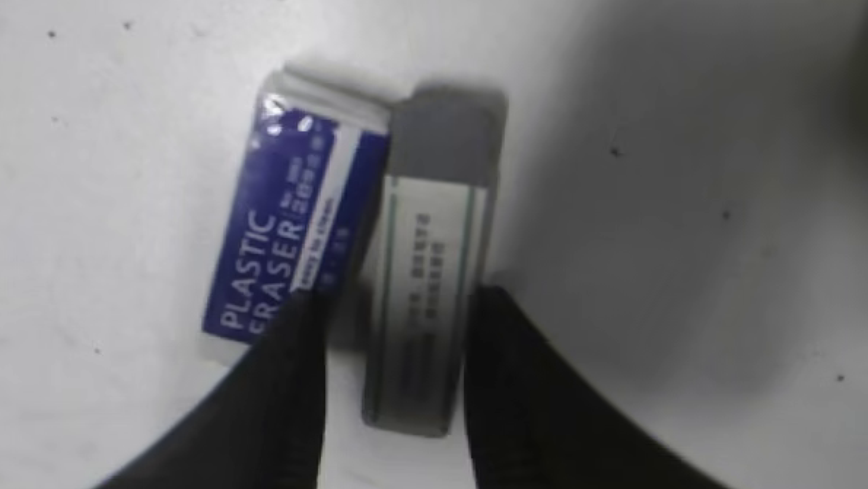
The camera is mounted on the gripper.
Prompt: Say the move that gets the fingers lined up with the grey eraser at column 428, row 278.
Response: That's 0 cm to the right and 2 cm up.

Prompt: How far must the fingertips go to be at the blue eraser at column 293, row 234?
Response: Around 3 cm, I'd say.

